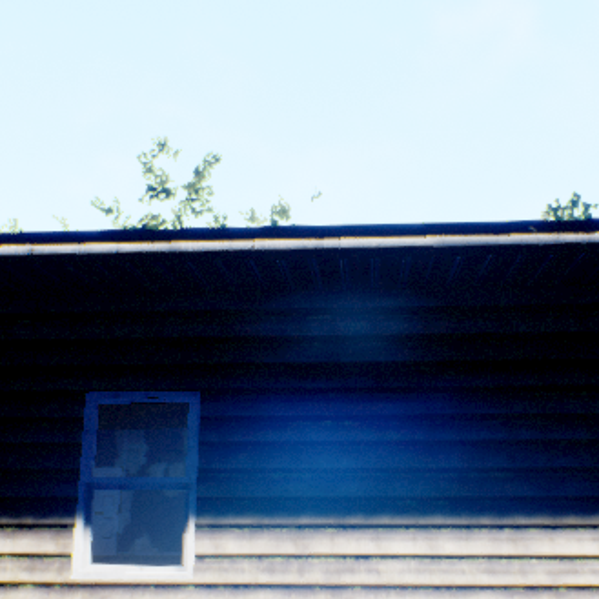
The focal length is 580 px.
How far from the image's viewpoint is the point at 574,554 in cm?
437

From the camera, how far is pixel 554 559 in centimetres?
437

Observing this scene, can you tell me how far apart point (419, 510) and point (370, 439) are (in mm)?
723

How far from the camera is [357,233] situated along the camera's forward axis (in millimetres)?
4087

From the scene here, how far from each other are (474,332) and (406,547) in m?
1.94

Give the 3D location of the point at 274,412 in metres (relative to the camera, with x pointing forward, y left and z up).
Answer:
(5.04, 0.22, -1.00)

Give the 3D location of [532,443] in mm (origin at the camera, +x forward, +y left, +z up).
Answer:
(4689, -1980, -1220)

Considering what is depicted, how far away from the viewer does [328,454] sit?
16.0 feet

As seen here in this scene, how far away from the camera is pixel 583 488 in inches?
178

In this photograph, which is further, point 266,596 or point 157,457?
point 157,457

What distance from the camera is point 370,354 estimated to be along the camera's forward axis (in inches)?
201

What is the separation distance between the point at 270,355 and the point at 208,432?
0.86 m

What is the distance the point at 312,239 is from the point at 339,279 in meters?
1.00

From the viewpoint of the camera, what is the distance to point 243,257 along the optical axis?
433 cm

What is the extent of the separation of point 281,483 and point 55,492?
1975 millimetres

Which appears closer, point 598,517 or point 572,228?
point 572,228

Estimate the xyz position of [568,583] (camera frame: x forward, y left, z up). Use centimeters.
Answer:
(431, -218, -230)

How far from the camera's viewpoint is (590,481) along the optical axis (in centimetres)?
453

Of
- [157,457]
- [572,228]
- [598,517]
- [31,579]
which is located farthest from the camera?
[157,457]

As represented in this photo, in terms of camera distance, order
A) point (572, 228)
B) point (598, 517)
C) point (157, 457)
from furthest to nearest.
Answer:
point (157, 457) → point (598, 517) → point (572, 228)

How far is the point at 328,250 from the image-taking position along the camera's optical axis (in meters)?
4.17

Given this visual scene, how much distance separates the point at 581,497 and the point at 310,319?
9.09 ft

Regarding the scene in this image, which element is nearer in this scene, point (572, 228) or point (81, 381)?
point (572, 228)
